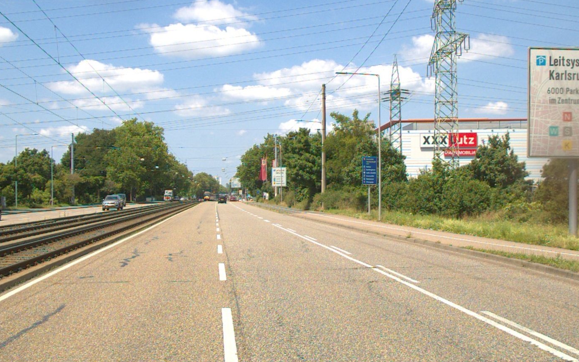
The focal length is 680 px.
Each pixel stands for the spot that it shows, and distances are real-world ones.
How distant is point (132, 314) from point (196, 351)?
7.82ft

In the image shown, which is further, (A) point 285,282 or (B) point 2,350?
(A) point 285,282

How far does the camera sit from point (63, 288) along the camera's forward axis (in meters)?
11.2

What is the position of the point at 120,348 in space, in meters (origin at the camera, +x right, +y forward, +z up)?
(-1.71, 6.83, -1.61)

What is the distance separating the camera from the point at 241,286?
11.6 m

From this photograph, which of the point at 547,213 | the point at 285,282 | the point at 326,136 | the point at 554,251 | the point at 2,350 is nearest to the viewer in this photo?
the point at 2,350

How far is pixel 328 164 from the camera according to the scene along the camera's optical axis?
204ft

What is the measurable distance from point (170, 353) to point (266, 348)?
0.97 m

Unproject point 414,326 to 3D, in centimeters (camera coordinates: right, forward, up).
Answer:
(148, 801, -164)

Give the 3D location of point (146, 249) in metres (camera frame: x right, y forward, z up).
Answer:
(-4.11, 19.49, -1.88)

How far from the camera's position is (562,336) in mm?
7596

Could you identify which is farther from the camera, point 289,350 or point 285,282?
point 285,282

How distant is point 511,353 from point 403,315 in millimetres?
2221

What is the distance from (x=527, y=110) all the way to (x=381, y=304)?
13040 mm

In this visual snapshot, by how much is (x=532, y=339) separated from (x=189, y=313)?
423 cm

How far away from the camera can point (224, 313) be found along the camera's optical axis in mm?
8803

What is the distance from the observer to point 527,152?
815 inches

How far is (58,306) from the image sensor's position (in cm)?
942

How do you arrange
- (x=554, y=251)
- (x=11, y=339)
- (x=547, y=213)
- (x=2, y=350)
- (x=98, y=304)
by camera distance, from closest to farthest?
(x=2, y=350) < (x=11, y=339) < (x=98, y=304) < (x=554, y=251) < (x=547, y=213)

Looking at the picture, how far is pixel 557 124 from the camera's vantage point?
20870 mm

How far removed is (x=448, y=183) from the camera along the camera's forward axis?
131 ft

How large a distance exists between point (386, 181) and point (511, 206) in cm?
1531
